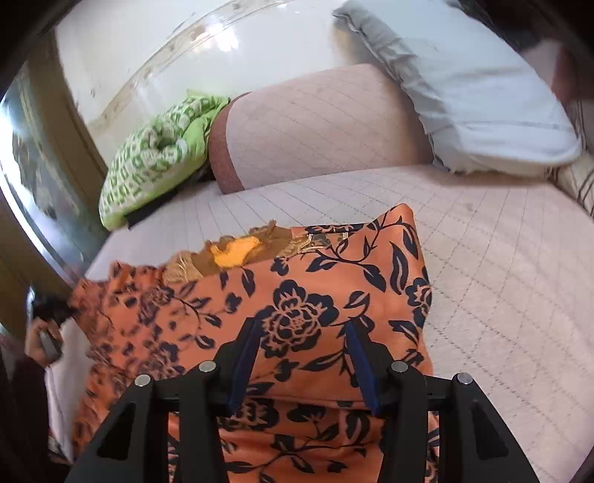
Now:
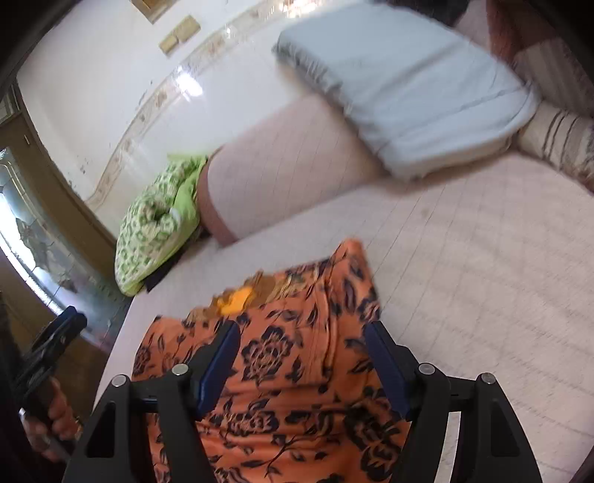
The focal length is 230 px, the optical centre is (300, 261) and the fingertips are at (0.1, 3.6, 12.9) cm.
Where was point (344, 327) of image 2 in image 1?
[388, 307]
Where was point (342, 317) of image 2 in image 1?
[385, 294]
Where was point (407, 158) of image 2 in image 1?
[465, 147]
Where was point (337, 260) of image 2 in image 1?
[387, 224]
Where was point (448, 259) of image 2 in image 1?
[493, 259]
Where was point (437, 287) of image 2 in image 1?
[482, 285]
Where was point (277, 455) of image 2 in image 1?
[272, 459]
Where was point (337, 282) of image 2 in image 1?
[384, 251]
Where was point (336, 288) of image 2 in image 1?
[382, 258]
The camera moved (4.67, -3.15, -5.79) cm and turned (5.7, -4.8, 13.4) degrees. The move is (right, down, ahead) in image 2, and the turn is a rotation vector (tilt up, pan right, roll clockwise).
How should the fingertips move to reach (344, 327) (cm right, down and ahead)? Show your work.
Match in image 1: (388, 307)
Lens distortion: small
Corrected for the turn = (388, 307) rotated by (-5.7, 4.8, -13.4) degrees = (425, 308)
Parallax in x = 425 - 344 = 81 px
Pixels from centre = 425 - 300 = 125 px
Depth = (focal length × move right - pixels from centre × move ahead) / parallax = (230 × 4.67 - 125 × (-5.79)) / 81 = (1074.1 - (-723.75)) / 81 = 1797.85 / 81 = 22.2 cm
Right of the camera ≈ 4.4 cm
Down from the camera ≈ 6.7 cm
Offset = (right, down, depth) - fingertips = (4.4, 6.7, 22.2) - (0.1, 3.6, 12.9) = (4.3, 3.1, 9.3) cm
If I closed now, would that point be between the fingertips? no
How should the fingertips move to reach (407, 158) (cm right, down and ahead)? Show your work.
Match in image 1: (465, 147)
Lens distortion: too large to triangulate
Depth by eye ≈ 26.8 cm
Right of the camera ≈ 14.7 cm
Down from the camera ≈ -14.2 cm
Offset = (right, down, depth) - fingertips = (14.7, -14.2, 26.8) - (0.1, 3.6, 12.9) = (14.6, -17.8, 13.9) cm
If I closed now, would that point be between the fingertips? no
